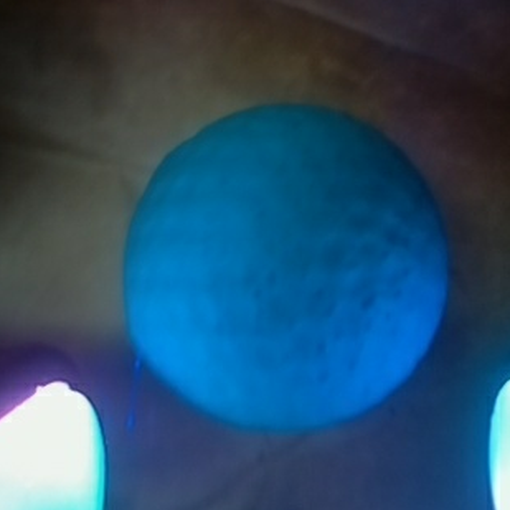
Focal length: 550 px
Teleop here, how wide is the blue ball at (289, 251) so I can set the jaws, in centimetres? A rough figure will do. 4 cm
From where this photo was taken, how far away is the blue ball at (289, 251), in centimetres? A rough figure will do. 6 cm
